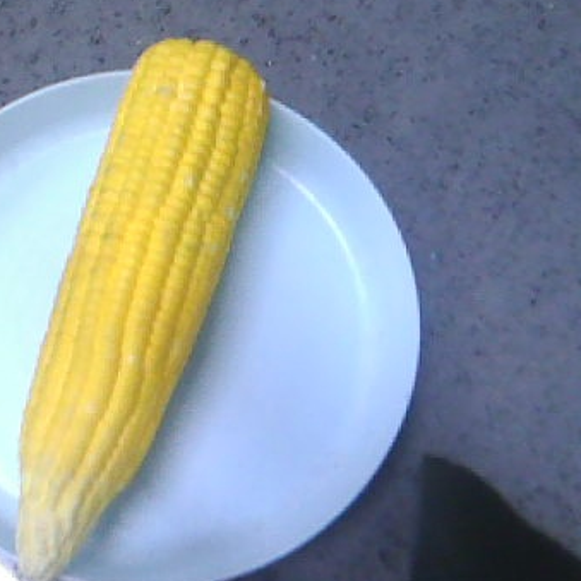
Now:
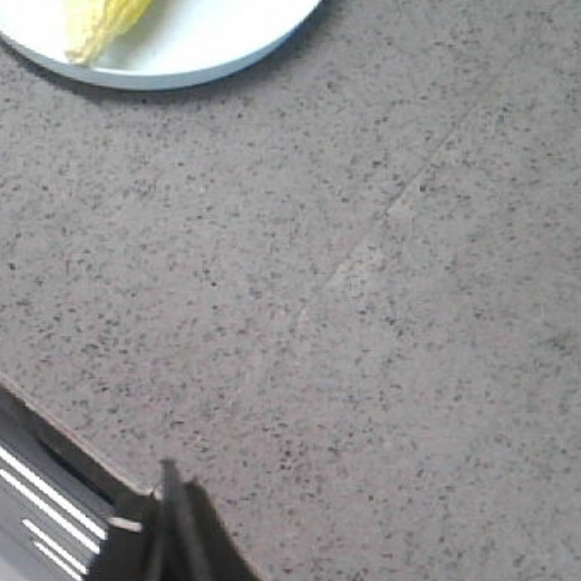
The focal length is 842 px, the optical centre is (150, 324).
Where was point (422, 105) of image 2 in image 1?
out of view
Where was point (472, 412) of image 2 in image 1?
out of view
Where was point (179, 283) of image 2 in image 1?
out of view
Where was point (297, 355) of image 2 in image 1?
out of view
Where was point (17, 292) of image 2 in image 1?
out of view
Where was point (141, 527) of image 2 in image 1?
on the gripper
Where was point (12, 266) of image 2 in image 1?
out of view
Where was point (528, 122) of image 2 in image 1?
out of view
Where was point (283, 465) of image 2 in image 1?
out of view
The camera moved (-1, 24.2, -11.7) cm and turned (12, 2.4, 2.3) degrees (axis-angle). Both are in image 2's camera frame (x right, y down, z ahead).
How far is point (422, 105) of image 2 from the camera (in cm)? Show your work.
Match in image 1: out of view, so can't triangulate
Depth ≈ 37.9 cm
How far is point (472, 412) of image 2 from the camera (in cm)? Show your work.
Match in image 1: out of view, so can't triangulate
Depth ≈ 31.5 cm
